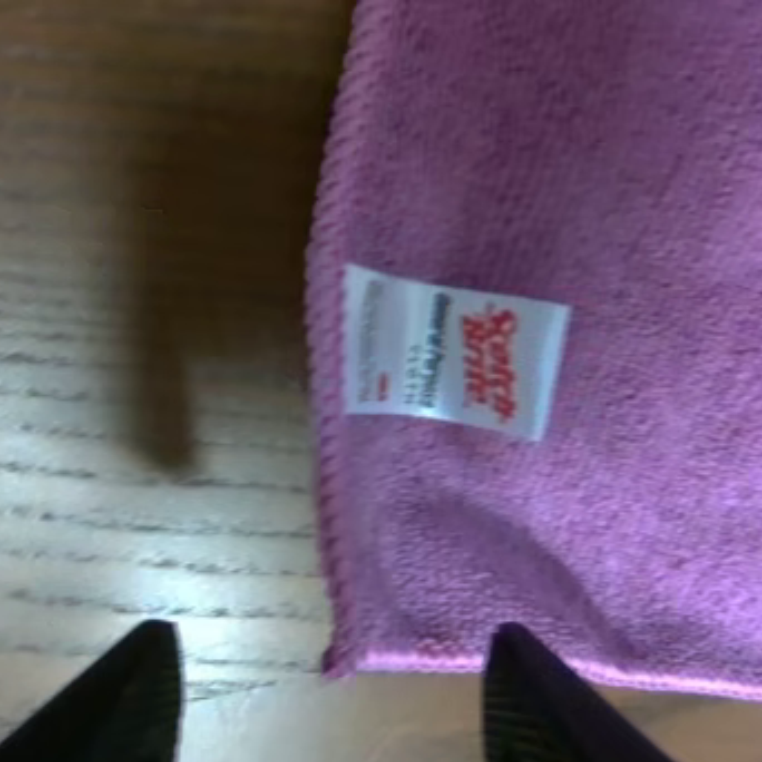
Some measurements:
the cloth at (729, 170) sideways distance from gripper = Right 60mm
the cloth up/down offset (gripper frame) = Up 56mm
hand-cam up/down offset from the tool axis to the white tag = Up 31mm
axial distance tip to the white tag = 31mm
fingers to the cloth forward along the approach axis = 39mm
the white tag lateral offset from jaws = Right 20mm
